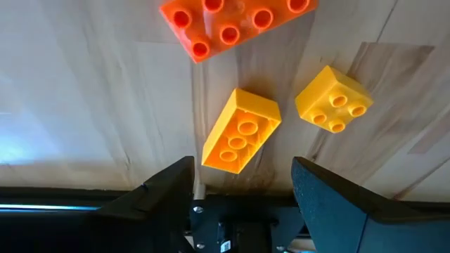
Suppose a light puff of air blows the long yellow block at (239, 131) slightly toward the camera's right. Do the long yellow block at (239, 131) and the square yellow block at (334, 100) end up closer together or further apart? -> closer together
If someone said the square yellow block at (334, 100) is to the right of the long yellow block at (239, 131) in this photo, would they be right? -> yes
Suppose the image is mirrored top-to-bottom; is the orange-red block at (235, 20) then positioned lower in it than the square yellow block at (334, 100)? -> yes
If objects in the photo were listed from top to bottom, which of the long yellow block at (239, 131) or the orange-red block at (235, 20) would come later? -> the long yellow block
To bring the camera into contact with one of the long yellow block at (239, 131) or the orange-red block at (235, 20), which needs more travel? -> the long yellow block
